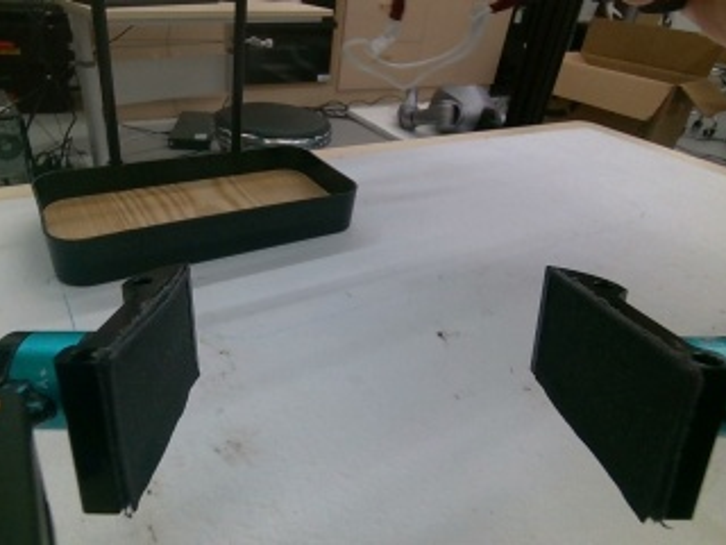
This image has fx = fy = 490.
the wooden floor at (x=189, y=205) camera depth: 34.0 cm
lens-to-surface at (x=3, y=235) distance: 29.7 cm
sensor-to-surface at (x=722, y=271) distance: 38.3 cm
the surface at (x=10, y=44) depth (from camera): 213.2 cm
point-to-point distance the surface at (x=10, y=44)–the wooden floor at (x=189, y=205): 255.9 cm
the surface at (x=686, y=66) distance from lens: 185.7 cm
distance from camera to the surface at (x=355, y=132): 270.6 cm
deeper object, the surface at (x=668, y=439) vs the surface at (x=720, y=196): the surface at (x=720, y=196)
